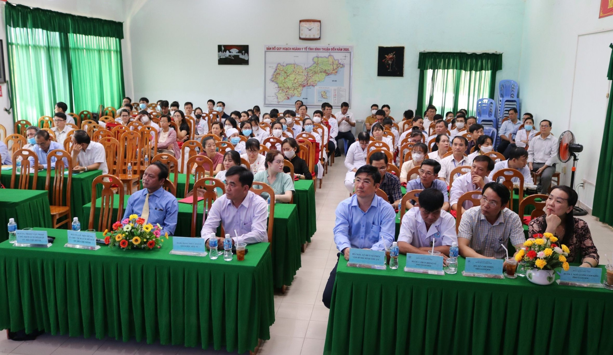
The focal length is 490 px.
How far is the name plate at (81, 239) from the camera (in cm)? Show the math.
Endpoints: (67, 237), (95, 239)
Real size ≈ 16.3 cm
Apparent size = √((95 − 67)² + (239 − 237)²) = 28 px
Depth = focal length × real size ÷ apparent size = 490 × 16.3 ÷ 28 = 285.2 cm
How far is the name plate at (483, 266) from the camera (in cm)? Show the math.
Endpoints: (464, 265), (503, 267)
Real size ≈ 19.6 cm
Apparent size = √((503 − 464)² + (267 − 265)²) = 39 px
Depth = focal length × real size ÷ apparent size = 490 × 19.6 ÷ 39 = 246.3 cm
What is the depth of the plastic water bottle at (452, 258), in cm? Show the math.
Endpoints: (454, 242), (450, 274)
Real size ≈ 16.8 cm
Apparent size = √((454 − 450)² + (274 − 242)²) = 32 px
Depth = focal length × real size ÷ apparent size = 490 × 16.8 ÷ 32 = 257.2 cm
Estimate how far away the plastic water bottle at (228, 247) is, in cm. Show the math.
Endpoints: (227, 234), (228, 261)
Real size ≈ 14.9 cm
Apparent size = √((228 − 227)² + (261 − 234)²) = 27 px
Depth = focal length × real size ÷ apparent size = 490 × 14.9 ÷ 27 = 270.4 cm
